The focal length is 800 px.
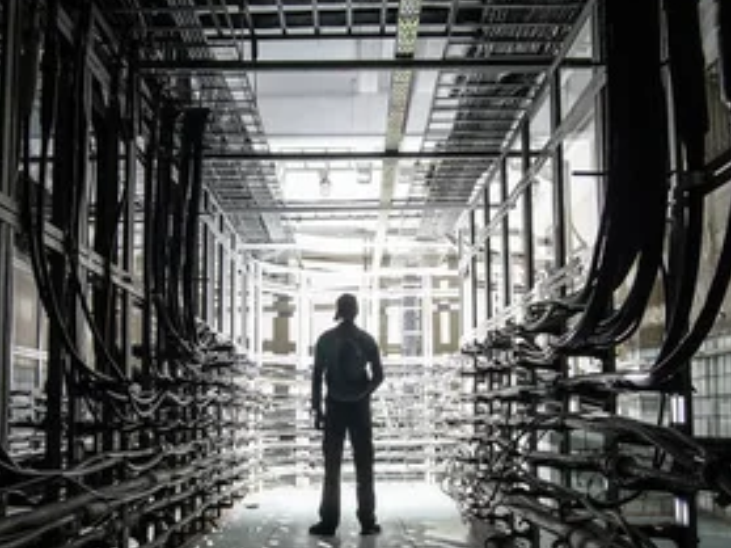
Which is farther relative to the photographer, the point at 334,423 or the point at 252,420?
the point at 252,420

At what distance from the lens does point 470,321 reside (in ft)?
23.4

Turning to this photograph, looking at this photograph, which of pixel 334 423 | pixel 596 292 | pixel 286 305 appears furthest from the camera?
pixel 286 305

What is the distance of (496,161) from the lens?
6207mm

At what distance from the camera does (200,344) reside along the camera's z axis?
516cm

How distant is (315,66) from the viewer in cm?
441

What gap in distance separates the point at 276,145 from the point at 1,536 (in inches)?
243

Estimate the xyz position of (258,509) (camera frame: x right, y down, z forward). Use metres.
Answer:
(-0.90, 1.97, 6.50)

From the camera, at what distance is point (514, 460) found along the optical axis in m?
3.90

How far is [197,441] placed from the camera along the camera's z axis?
15.8 ft

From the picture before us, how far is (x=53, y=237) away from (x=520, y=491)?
2431 mm

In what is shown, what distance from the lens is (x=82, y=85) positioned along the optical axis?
3073 millimetres

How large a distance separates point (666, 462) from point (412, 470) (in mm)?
7168

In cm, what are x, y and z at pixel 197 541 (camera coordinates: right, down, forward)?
(-104, 166, 481)

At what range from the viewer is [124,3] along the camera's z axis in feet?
12.9

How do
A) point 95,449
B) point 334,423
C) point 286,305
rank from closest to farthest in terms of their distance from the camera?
point 95,449, point 334,423, point 286,305

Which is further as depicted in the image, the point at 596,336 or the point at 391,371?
the point at 391,371

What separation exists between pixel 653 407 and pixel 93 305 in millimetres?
5065

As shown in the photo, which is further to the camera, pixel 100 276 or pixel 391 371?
pixel 391 371

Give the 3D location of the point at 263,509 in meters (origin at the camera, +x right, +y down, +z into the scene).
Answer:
(-0.85, 1.97, 6.49)

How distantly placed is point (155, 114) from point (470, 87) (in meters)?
1.96

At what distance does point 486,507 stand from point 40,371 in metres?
4.90

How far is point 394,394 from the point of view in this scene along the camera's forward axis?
369 inches
